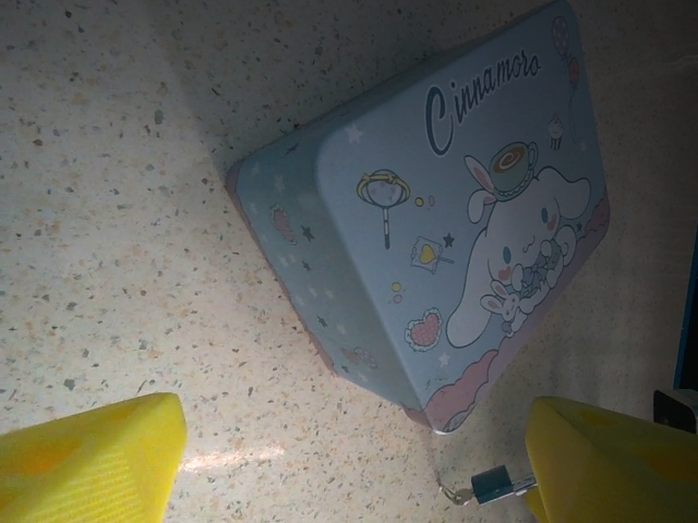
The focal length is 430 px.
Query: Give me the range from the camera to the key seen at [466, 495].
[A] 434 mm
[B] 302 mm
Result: [B] 302 mm
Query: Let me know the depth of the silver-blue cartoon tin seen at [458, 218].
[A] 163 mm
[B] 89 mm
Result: [A] 163 mm
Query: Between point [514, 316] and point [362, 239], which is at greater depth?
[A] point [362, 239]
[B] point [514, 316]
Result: [B] point [514, 316]
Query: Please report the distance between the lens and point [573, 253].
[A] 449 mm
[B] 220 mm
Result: [B] 220 mm
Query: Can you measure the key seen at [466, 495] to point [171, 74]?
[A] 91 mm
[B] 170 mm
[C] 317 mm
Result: [C] 317 mm
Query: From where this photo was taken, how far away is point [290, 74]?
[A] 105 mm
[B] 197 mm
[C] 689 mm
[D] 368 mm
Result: [B] 197 mm
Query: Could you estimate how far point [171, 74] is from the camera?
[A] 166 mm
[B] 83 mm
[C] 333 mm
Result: [A] 166 mm
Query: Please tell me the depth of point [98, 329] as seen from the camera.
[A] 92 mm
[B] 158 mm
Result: [B] 158 mm
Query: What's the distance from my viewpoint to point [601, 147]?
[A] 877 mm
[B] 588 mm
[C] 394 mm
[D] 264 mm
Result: [C] 394 mm
